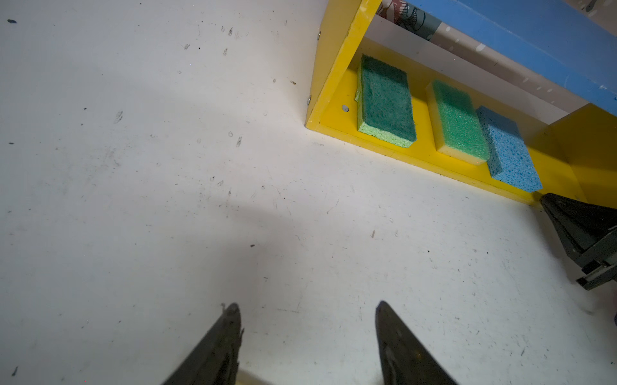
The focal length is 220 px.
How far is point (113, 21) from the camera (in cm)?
22.1
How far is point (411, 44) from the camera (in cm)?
41.3
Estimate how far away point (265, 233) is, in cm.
18.4
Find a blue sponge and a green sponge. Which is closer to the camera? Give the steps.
Blue sponge: pixel (511, 165), depth ≈ 30.3 cm
Green sponge: pixel (382, 95), depth ≈ 26.4 cm
Compare the depths: 26.4 < 30.3
Answer: green sponge
